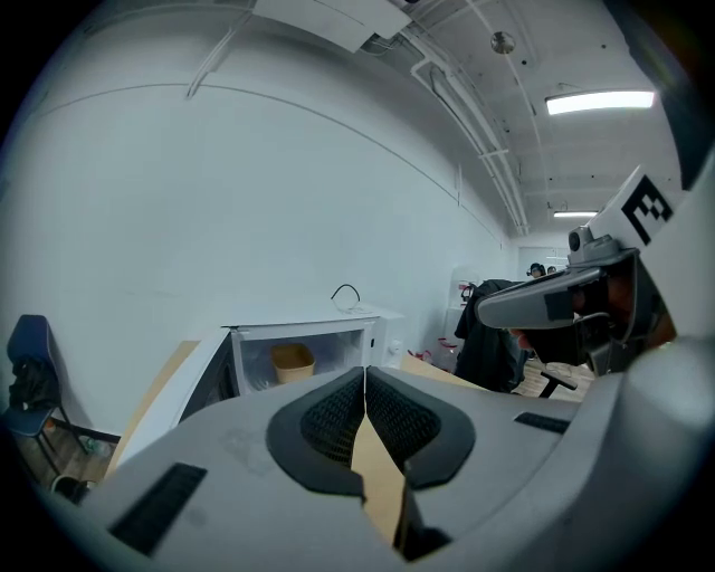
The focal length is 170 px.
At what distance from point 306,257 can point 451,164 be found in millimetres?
2114

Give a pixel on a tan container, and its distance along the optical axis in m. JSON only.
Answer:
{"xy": [292, 360], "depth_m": 0.506}

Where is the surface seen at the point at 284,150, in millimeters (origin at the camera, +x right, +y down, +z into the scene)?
(-390, -705, 697)

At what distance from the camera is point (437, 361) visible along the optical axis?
169.8 centimetres

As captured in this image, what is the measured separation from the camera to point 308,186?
2.630 feet

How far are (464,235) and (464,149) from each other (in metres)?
1.496

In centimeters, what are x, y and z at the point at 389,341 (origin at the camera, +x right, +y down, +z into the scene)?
(7.6, 14.3, 41.3)

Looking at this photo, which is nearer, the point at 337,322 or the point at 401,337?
the point at 337,322

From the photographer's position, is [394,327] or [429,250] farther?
[429,250]

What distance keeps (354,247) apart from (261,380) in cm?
82.6

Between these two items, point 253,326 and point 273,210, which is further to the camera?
point 273,210

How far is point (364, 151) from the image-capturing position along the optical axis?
97.4 cm

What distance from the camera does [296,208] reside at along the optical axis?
782mm

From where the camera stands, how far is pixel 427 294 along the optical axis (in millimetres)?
1489

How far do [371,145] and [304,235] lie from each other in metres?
0.846

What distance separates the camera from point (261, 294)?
2.396ft

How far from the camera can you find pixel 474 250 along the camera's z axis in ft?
6.935

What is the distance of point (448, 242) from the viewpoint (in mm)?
1656
